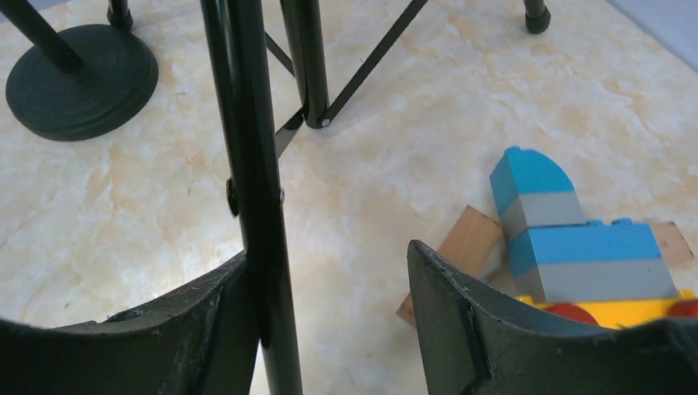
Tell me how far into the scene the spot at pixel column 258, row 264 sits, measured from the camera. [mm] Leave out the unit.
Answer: 102
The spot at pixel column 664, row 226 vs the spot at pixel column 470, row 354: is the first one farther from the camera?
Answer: yes
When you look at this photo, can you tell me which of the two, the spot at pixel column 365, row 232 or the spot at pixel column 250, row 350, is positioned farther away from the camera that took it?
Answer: spot at pixel column 365, row 232
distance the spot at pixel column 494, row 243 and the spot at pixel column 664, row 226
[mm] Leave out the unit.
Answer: 112
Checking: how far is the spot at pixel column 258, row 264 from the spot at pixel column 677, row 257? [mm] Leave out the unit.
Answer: 246
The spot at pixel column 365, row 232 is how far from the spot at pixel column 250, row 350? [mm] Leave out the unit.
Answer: 128
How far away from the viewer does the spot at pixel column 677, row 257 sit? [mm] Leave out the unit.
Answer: 209
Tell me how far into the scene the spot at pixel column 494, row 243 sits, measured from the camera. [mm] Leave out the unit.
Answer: 203
